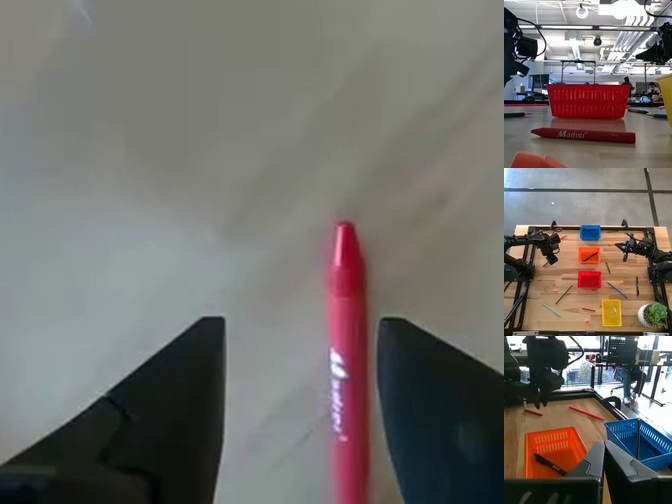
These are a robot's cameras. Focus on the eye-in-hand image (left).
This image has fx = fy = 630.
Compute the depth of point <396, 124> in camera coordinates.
120 mm
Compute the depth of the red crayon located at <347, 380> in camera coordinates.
143 mm
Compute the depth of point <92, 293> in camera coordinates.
135 mm
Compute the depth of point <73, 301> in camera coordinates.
136 mm
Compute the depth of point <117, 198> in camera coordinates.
126 mm
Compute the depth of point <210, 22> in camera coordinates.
113 mm
